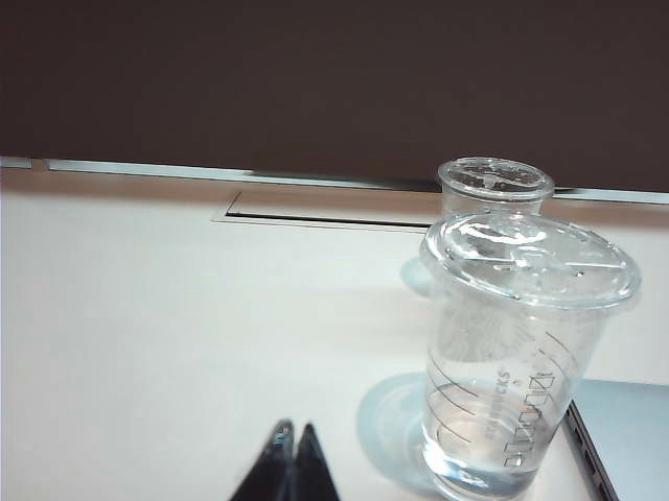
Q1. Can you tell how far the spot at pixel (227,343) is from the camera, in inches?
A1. ~15.4 inches

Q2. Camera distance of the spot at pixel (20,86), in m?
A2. ~0.701 metres

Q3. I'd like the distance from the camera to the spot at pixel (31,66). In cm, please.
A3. ~68.4 centimetres

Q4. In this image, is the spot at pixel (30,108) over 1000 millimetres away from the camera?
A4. no

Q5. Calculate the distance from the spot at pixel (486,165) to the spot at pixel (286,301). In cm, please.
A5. ~22.5 centimetres

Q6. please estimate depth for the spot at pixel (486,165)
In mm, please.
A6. ~433 millimetres

